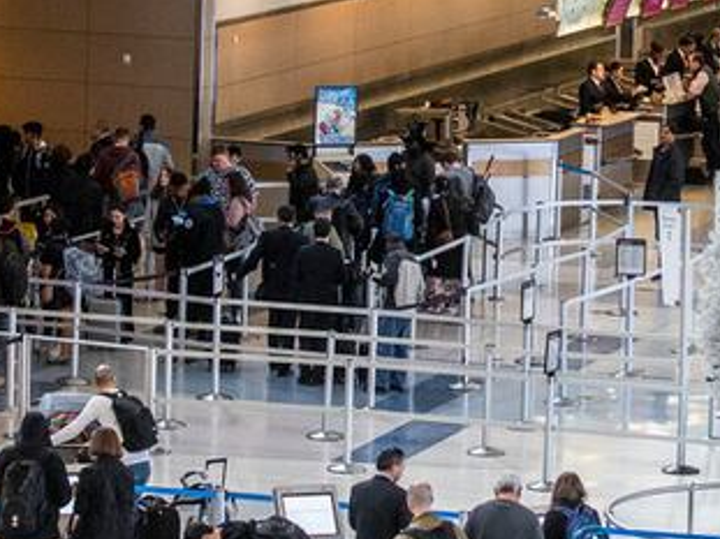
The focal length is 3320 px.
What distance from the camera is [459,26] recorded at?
138ft

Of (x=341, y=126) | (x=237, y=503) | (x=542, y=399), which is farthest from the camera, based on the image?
(x=341, y=126)

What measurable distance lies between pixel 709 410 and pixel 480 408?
1.92 metres

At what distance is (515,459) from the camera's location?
23256 millimetres

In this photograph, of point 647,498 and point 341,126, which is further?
point 341,126

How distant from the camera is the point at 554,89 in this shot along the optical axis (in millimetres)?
41883

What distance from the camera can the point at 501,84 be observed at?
4197 centimetres

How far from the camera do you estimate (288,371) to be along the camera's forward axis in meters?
26.1

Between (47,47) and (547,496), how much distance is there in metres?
13.6

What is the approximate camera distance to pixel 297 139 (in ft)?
114

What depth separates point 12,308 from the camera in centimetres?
2417

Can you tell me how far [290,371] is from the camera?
26067mm

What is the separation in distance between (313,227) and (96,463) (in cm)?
847

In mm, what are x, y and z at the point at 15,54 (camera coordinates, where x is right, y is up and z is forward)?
(-3561, 2225, 34412)

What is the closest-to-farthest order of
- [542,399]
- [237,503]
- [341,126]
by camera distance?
[237,503] < [542,399] < [341,126]

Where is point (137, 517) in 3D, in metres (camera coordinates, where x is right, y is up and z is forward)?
(-1.20, -1.34, 18.13)

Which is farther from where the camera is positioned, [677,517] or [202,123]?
[202,123]

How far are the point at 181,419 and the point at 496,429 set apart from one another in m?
2.29

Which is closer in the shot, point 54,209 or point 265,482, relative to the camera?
point 265,482

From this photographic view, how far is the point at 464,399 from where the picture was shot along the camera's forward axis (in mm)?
25258

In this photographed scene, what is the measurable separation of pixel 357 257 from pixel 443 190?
0.94 m

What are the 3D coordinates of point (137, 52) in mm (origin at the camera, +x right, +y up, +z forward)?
(-2251, 2205, 33706)

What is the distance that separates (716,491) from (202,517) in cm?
509
